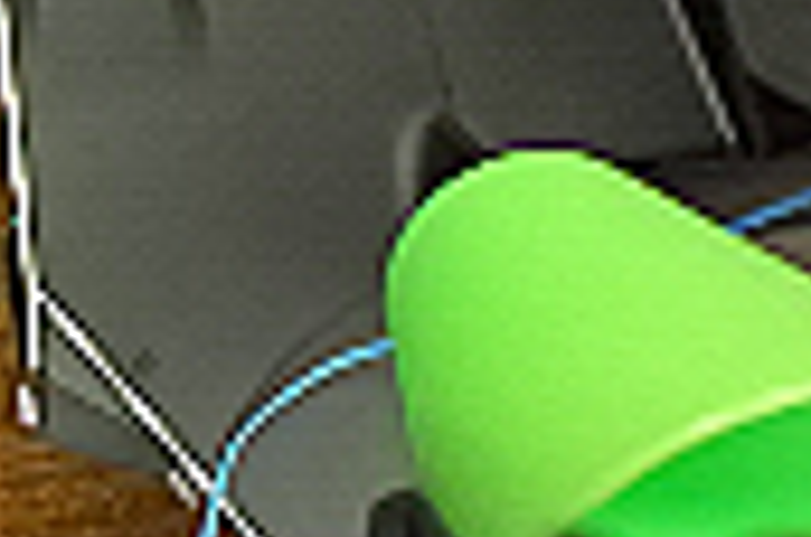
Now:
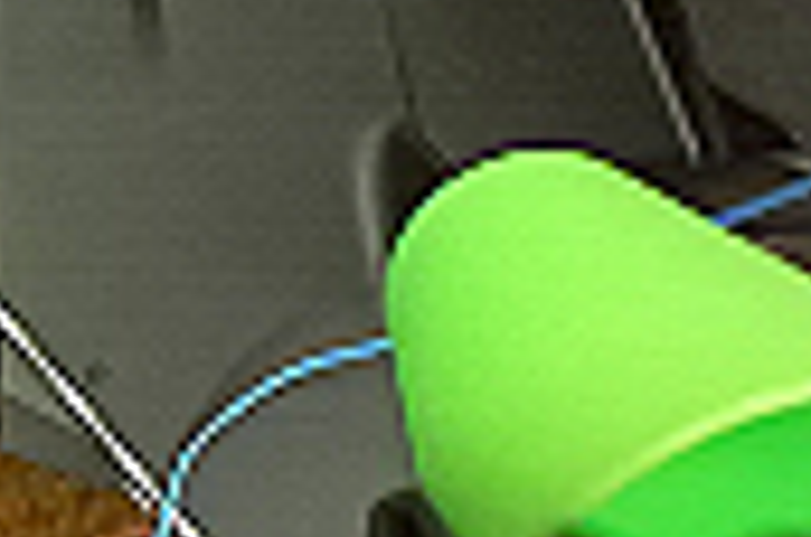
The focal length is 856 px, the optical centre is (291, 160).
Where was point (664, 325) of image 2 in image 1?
on the gripper
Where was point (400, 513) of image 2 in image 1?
on the gripper
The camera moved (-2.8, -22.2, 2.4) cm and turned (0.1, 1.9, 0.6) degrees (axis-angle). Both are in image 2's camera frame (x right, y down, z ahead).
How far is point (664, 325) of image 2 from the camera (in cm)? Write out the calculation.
Match in image 1: it moves with the camera, so can't triangulate
Depth ≈ 11.2 cm
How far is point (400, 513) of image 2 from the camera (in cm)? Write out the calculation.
Match in image 1: it moves with the camera, so can't triangulate
Depth ≈ 12.4 cm
